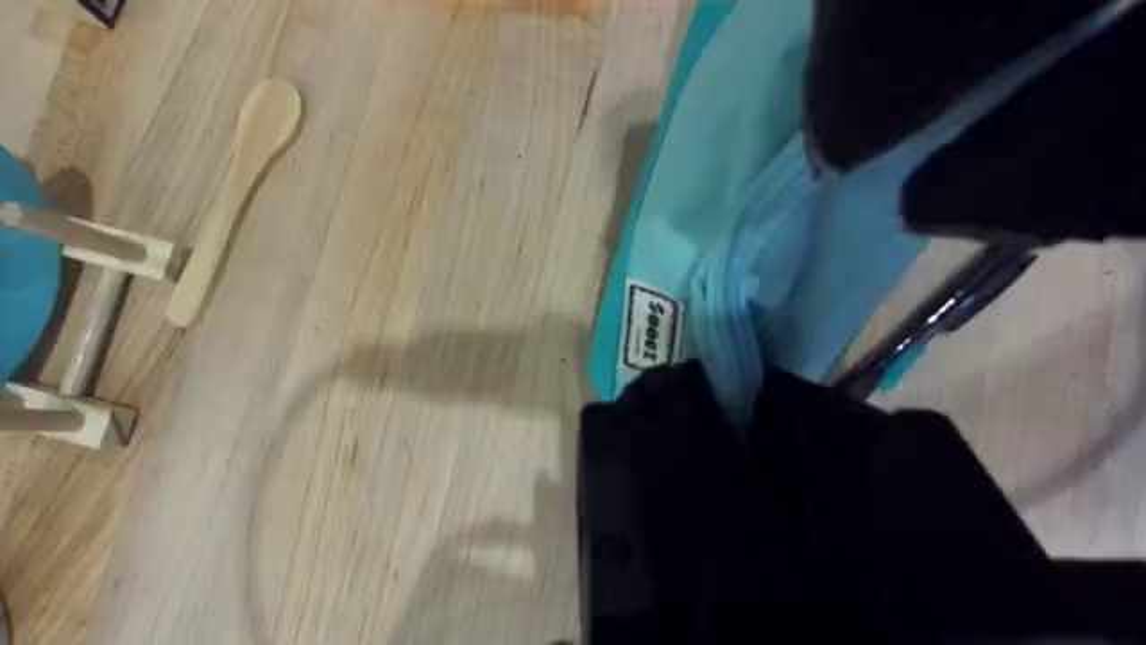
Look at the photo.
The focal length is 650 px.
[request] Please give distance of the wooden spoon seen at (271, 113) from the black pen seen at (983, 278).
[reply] 299 millimeters.
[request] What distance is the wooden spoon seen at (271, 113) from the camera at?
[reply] 277 millimeters.
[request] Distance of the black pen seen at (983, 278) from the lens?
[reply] 257 millimeters.
